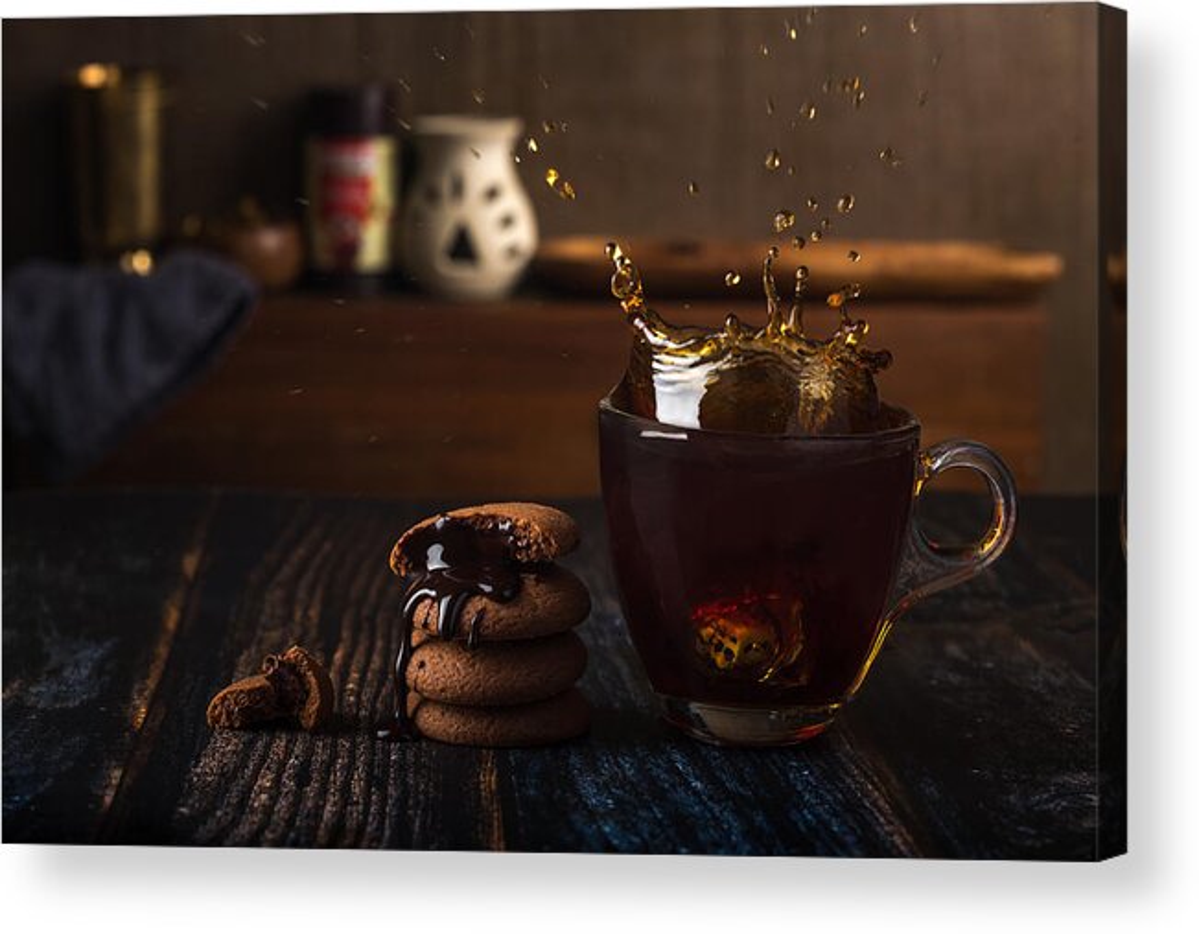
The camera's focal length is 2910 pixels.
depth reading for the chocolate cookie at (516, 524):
32 inches
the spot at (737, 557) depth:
32 inches
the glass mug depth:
31 inches
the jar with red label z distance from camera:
58 inches
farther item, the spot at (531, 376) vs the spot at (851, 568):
the spot at (531, 376)
